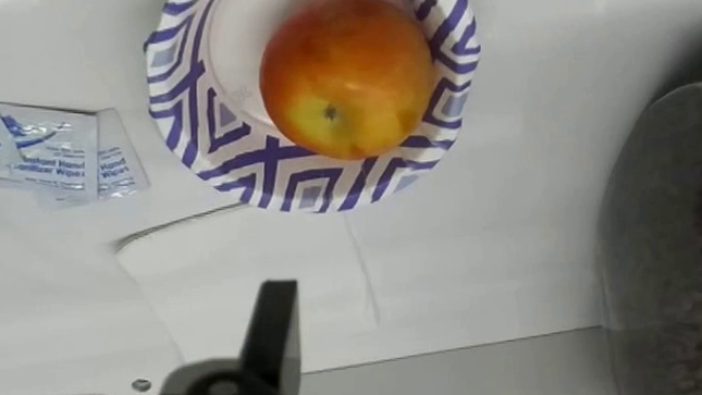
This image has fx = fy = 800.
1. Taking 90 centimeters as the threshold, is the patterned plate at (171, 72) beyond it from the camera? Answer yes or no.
no
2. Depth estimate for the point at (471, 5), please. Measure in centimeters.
The depth is 38.1 centimeters.
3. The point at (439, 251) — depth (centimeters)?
Maybe 48.1 centimeters.
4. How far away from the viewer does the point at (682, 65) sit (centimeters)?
Its depth is about 41.4 centimeters.
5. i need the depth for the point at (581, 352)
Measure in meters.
Close to 0.525 meters.
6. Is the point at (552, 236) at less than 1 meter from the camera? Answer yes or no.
yes
